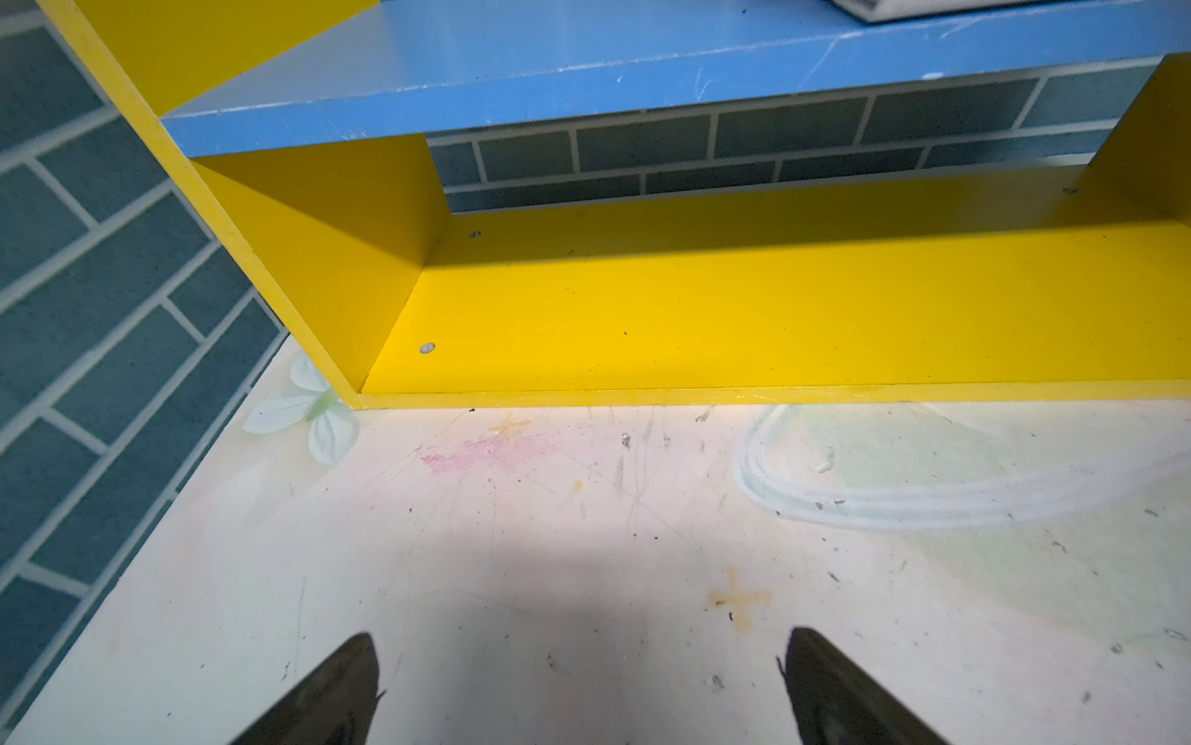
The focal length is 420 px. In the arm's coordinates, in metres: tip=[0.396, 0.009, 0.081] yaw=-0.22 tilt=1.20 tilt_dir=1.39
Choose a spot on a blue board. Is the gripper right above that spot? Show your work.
Blue board: at (436, 66)
Going straight down, the gripper lands at: (597, 710)
Error right in the picture: about -0.041 m
Error up in the picture: about 0.154 m
Picture right, in the arm's axes = (cos(yaw), sin(yaw)) = (cos(-0.22), sin(-0.22)) = (0.976, -0.218)
Picture up, in the arm's axes = (-sin(yaw), cos(yaw)) = (0.218, 0.976)
Move = error right * picture right + error up * picture up = -0.041 * (0.976, -0.218) + 0.154 * (0.218, 0.976) = (-0.006, 0.159) m
Target = tip + move = (0.396, 0.009) + (-0.006, 0.159) = (0.390, 0.168) m
Distance to move = sqrt((-0.006)^2 + 0.159^2) = 0.159 m
Lined up (within 0.02 m)? 0.159 >= 0.02, so no
